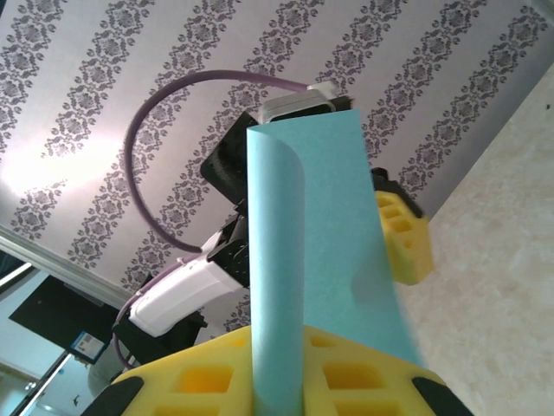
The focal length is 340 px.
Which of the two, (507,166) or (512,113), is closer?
(507,166)

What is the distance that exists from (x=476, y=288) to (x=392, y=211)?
42.7cm

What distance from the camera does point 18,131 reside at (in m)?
0.72

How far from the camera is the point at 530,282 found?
0.46 m

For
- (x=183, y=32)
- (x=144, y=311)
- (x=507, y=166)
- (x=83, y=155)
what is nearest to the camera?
(x=144, y=311)

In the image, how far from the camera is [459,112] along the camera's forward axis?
726 millimetres

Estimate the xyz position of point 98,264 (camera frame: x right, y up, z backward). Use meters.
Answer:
(-0.429, -0.127, -0.809)

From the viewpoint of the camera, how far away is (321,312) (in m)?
0.16

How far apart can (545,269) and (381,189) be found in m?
0.38

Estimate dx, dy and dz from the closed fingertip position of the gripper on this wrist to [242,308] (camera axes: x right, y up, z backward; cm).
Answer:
(-8.6, -20.1, -74.4)

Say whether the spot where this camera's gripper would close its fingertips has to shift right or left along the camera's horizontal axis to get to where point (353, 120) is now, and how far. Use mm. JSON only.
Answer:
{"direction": "right", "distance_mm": 41}

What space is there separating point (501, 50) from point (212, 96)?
60.8 centimetres

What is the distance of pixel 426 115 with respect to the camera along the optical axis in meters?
0.73

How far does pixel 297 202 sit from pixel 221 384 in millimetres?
41

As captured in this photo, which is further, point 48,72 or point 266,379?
point 48,72

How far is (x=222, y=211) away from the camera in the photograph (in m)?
0.78

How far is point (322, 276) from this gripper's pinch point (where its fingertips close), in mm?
77

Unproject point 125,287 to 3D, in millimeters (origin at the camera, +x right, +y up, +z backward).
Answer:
(-371, -184, -825)

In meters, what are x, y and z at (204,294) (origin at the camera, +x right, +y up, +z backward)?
(-0.090, -0.102, -0.420)

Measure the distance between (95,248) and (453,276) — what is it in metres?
0.76

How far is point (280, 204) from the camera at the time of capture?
64 mm

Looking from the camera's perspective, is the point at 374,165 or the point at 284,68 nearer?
the point at 284,68

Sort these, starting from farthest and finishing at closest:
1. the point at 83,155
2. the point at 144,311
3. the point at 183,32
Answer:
the point at 83,155, the point at 183,32, the point at 144,311

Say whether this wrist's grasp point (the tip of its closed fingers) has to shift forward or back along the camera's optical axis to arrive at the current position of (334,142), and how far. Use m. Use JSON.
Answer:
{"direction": "forward", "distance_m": 0.092}

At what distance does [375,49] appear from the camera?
69.6cm

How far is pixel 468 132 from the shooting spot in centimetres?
73.5

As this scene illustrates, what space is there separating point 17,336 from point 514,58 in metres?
4.62
